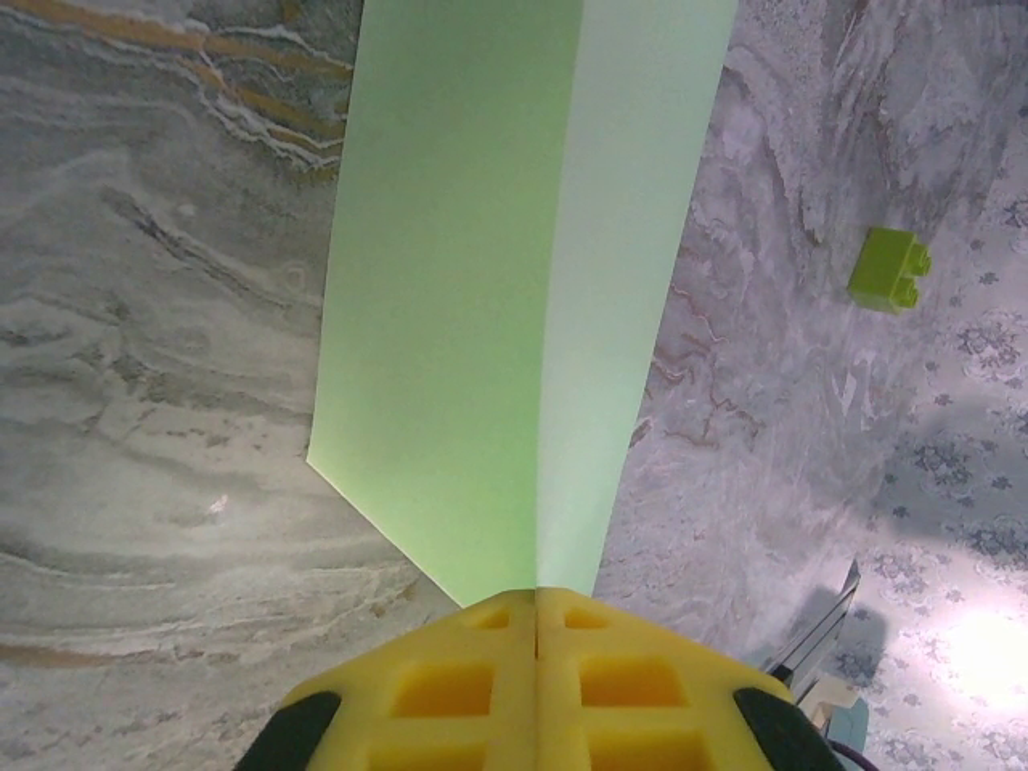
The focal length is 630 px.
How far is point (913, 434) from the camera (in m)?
0.60
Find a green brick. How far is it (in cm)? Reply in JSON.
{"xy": [887, 269], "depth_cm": 28.7}
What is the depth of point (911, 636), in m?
0.61
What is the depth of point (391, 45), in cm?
8.5
